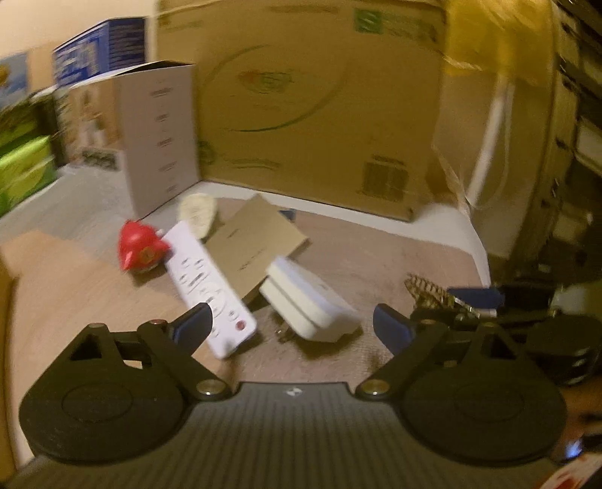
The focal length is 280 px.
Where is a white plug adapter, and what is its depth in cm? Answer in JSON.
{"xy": [308, 301], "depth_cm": 16.0}
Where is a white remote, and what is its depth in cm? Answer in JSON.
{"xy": [210, 290], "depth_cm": 20.7}
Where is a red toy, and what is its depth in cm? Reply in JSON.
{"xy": [139, 250], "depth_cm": 22.0}
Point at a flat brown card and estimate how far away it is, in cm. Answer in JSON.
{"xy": [256, 244], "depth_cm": 22.7}
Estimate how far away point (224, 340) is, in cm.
18.1
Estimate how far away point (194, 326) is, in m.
0.115
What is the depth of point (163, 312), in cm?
20.7
